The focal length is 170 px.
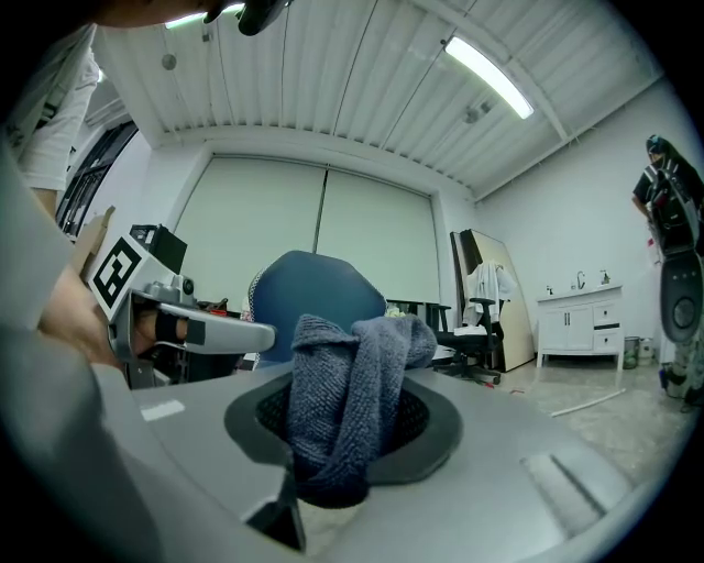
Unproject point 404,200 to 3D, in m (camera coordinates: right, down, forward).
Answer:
(0.895, -1.237, 2.459)

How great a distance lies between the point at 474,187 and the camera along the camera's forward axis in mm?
2563

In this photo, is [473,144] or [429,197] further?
[429,197]

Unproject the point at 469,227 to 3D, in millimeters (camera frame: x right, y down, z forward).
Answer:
(2115, -885, 2475)

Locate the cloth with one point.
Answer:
(350, 379)

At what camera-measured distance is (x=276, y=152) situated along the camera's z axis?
77.19 inches

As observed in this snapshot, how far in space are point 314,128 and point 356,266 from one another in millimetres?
2098

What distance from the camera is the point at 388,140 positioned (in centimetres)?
200.8

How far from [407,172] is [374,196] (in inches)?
27.32

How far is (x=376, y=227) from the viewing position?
2.208 m

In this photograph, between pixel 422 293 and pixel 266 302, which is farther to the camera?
pixel 422 293

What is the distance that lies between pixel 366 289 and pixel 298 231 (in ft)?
5.190

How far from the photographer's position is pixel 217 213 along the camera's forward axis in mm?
1693

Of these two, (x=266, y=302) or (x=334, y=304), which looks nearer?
(x=266, y=302)

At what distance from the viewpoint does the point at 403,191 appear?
8.202 ft

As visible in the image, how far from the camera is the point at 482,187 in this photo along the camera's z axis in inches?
96.92

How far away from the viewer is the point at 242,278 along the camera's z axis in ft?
5.441

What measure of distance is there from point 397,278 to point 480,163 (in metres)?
2.474
